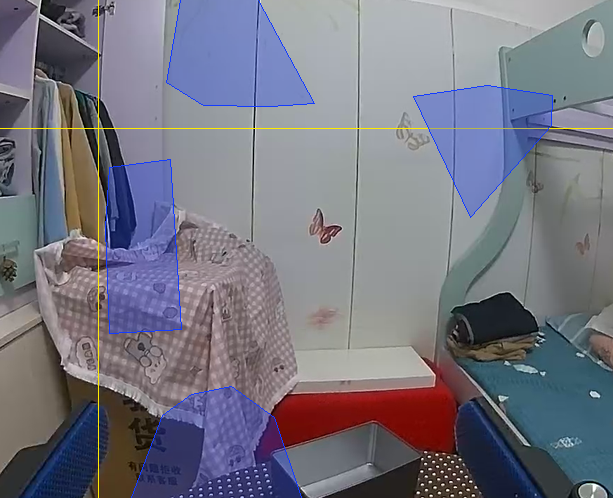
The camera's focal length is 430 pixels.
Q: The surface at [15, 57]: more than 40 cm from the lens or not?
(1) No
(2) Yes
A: (2)
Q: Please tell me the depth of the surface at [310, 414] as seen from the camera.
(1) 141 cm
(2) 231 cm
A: (1)
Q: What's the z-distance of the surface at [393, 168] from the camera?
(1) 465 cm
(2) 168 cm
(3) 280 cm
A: (2)
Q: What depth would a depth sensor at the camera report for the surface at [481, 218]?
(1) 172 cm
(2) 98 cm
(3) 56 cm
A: (1)
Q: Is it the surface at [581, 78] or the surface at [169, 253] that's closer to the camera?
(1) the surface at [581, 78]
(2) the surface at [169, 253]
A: (1)
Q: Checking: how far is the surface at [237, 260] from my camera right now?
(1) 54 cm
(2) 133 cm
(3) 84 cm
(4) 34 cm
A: (2)
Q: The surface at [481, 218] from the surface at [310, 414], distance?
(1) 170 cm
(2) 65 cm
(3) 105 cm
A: (3)
